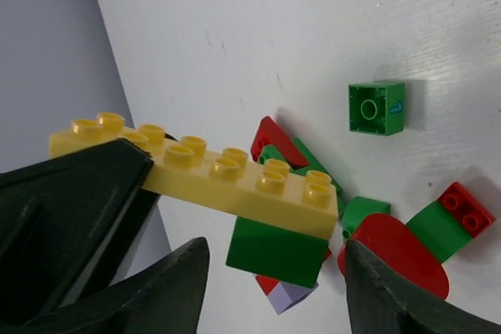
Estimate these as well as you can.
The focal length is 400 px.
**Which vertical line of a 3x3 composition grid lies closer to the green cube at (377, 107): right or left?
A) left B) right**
B

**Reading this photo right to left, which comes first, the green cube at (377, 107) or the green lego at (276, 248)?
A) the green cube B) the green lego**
A

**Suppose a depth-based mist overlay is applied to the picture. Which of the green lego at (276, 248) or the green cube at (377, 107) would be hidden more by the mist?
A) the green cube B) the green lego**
A

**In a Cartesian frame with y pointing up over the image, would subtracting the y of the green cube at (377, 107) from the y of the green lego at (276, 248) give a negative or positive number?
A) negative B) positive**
A

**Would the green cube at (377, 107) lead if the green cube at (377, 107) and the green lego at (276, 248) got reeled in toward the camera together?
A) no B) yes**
A

